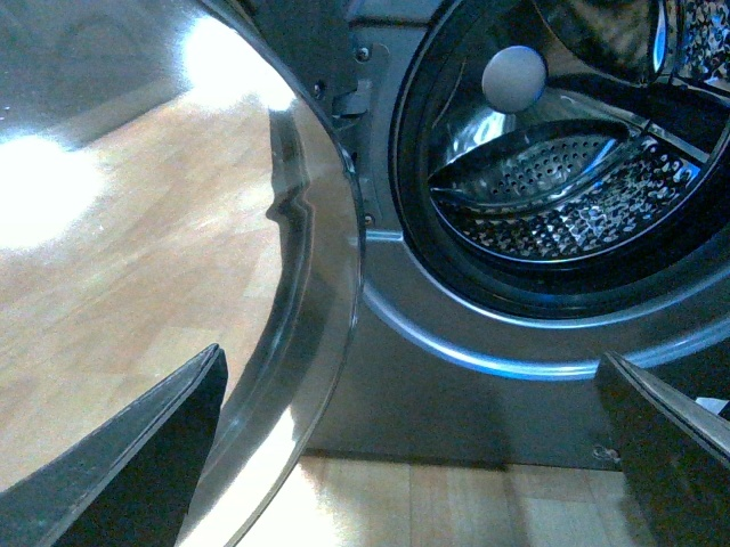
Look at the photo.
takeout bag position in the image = Not in frame
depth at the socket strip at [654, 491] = Not in view
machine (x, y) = [479, 389]
